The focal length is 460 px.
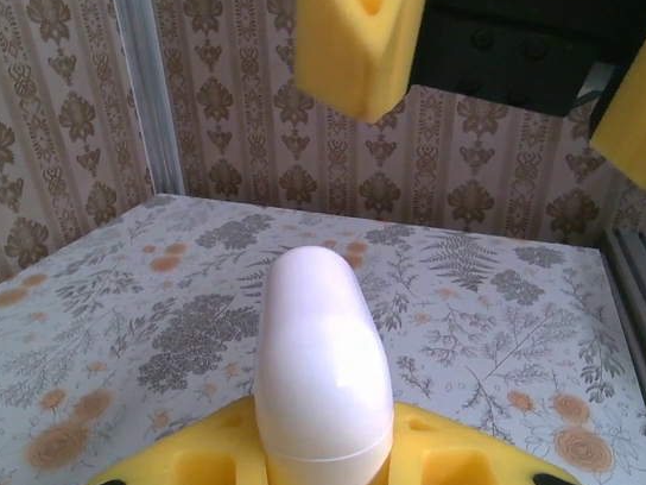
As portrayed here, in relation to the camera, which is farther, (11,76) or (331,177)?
(331,177)

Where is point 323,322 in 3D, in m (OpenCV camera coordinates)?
(0.000, 0.013, 0.073)

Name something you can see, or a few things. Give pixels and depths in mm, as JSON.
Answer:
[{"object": "charging case", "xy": [322, 375], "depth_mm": 64}]

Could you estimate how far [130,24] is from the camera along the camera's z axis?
73.5 centimetres

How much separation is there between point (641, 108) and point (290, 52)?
0.659 meters

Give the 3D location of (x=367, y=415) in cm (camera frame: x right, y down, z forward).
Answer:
(0.6, 2.4, 6.4)

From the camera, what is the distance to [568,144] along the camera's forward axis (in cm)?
62.2

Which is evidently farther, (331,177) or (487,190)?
(331,177)

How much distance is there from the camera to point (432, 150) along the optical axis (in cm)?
68.7

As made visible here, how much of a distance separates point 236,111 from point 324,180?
185 millimetres

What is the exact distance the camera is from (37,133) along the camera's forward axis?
620 mm

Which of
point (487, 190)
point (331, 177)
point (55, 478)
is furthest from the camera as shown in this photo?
point (331, 177)

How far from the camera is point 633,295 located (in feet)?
1.687

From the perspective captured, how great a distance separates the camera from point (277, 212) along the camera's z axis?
2.440ft

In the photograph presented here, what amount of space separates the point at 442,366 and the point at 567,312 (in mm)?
170

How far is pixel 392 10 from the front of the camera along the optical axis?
8.5 centimetres

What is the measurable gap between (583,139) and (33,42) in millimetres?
731

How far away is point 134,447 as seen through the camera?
1.147ft
